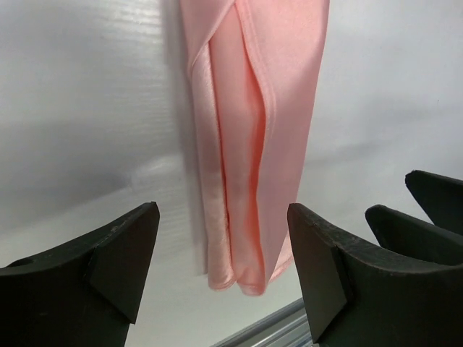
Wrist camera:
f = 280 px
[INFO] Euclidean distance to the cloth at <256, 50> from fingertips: 9 cm
